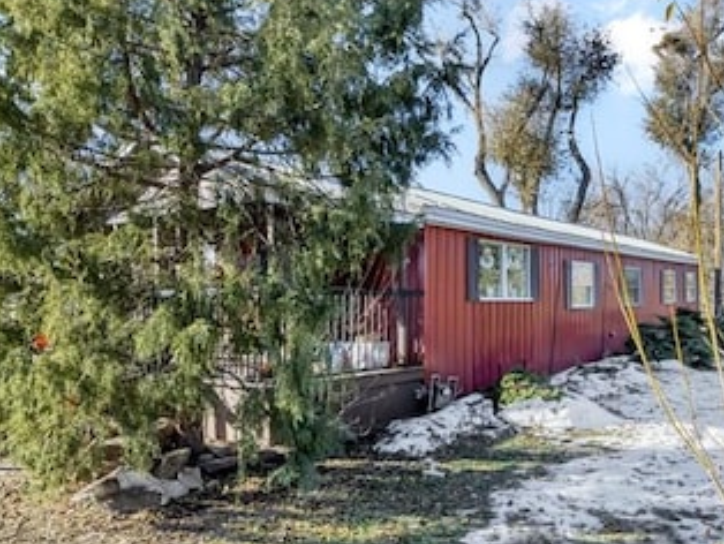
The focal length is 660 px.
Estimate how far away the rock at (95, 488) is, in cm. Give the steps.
Endpoints: (72, 498), (117, 476)
Real size ≈ 43.1 cm
Size in pixels = √((117 − 72)² + (498 − 476)²) = 50 px
Depth = focal length × real size ÷ size in pixels = 660 × 43.1 ÷ 50 = 568.9 cm
